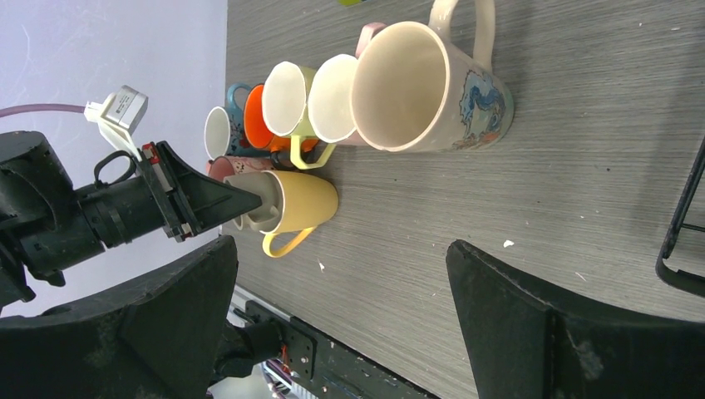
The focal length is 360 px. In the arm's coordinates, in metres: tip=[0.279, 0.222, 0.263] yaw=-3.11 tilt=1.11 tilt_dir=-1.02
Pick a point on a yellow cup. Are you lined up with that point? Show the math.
Yellow cup: pixel (309, 194)
Spot straight below the gripper: (537, 226)
Gap right in the picture ≈ -0.251 m
Gap up in the picture ≈ 0.036 m
Picture right, in the arm's axes = (cos(yaw), sin(yaw)) = (cos(-3.11), sin(-3.11)) = (-1.000, -0.032)
Picture up, in the arm's axes = (-sin(yaw), cos(yaw)) = (0.032, -1.000)
Move = gap right × picture right + gap up × picture up = -0.251 × (-1.000, -0.032) + 0.036 × (0.032, -1.000) = (0.252, -0.028) m
New position = tip + move = (0.279, 0.222) + (0.252, -0.028) = (0.531, 0.194) m
Distance to move = √(0.252² + (-0.028)²) = 0.254 m
Lined up (within 0.02 m)? 0.254 ≥ 0.02, so no
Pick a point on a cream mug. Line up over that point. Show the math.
Cream mug: pixel (446, 101)
Spot straight below the gripper: (537, 226)
Gap right in the picture ≈ -0.012 m
Gap up in the picture ≈ 0.087 m
Picture right, in the arm's axes = (cos(yaw), sin(yaw)) = (cos(-3.11), sin(-3.11)) = (-1.000, -0.032)
Picture up, in the arm's axes = (-sin(yaw), cos(yaw)) = (0.032, -1.000)
Move = gap right × picture right + gap up × picture up = -0.012 × (-1.000, -0.032) + 0.087 × (0.032, -1.000) = (0.015, -0.087) m
New position = tip + move = (0.279, 0.222) + (0.015, -0.087) = (0.294, 0.135) m
Distance to move = √(0.015² + (-0.087)²) = 0.088 m
Already lined up (within 0.02 m)? 0.088 ≥ 0.02, so no
